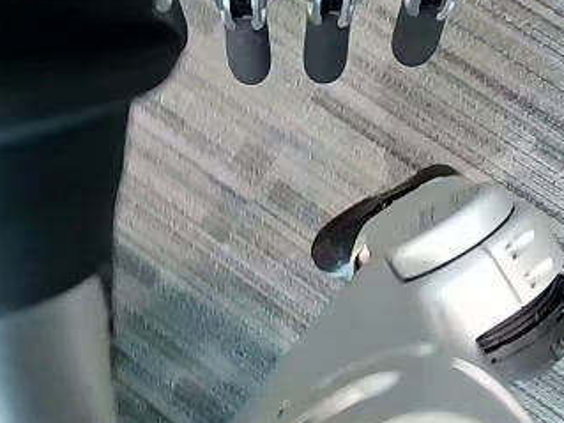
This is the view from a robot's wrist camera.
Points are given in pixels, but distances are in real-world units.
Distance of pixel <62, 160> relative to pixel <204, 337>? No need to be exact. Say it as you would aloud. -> Sixty-four centimetres.
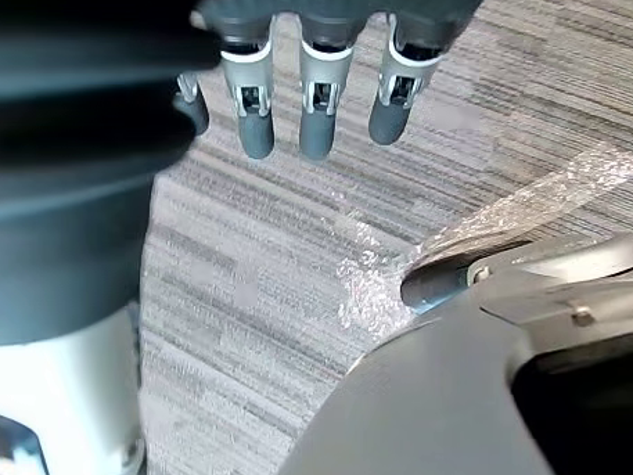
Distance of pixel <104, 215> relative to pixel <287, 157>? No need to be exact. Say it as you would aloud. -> Fifty-six centimetres.
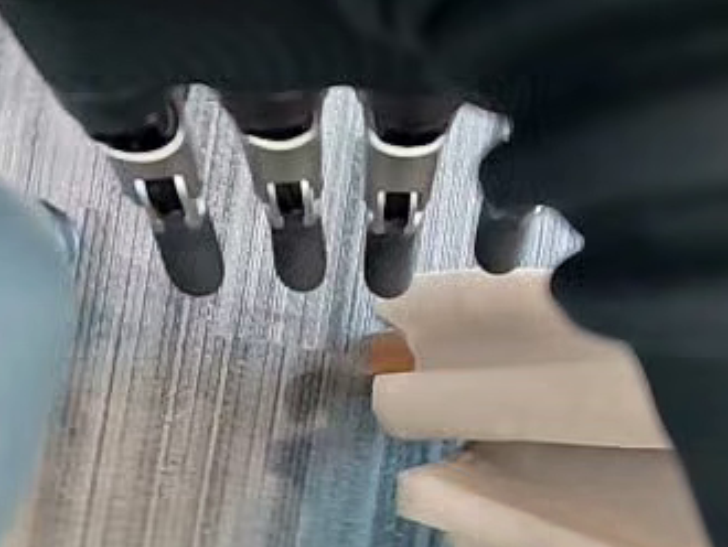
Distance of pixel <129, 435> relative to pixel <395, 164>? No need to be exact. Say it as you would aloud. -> Forty-nine centimetres.
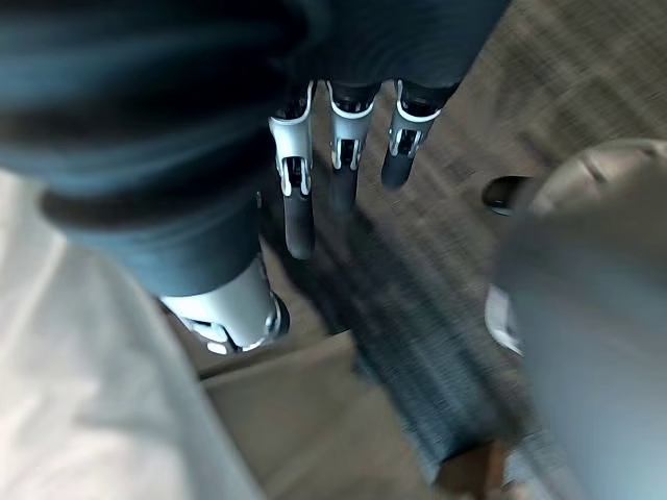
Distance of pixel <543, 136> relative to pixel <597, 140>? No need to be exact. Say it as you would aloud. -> Seven centimetres.
